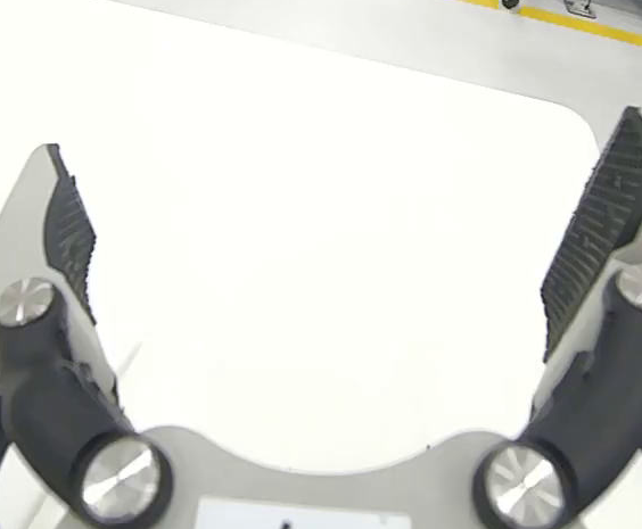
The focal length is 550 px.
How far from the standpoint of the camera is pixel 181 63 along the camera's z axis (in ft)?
1.363

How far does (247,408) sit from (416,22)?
1776 mm

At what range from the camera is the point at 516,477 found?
0.209 ft

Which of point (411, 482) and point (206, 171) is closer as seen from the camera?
point (411, 482)

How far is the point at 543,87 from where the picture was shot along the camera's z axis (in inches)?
67.46

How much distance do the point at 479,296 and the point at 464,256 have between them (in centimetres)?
2.7

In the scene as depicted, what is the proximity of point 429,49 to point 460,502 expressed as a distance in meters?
1.828

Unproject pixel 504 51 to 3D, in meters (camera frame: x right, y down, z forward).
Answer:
(0.649, -0.720, 1.780)

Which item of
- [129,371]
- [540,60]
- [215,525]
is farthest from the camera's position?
[540,60]

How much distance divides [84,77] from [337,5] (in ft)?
5.115

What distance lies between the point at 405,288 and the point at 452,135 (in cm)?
14.5

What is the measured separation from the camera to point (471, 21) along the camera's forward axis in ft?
6.045

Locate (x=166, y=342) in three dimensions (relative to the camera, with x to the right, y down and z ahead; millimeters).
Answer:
(-80, 40, 304)

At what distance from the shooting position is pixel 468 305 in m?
0.346

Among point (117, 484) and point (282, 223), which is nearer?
point (117, 484)

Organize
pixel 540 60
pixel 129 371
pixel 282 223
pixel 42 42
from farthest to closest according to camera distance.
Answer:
pixel 540 60, pixel 42 42, pixel 282 223, pixel 129 371

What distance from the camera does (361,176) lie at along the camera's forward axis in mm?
383

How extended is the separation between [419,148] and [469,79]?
1.397 m

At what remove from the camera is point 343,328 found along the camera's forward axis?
1.067 ft

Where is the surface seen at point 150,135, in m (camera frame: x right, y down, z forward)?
(-0.119, -0.089, 0.373)

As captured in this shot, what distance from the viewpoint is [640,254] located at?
0.088 metres

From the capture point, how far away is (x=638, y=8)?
2.155m

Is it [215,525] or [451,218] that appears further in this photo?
[451,218]
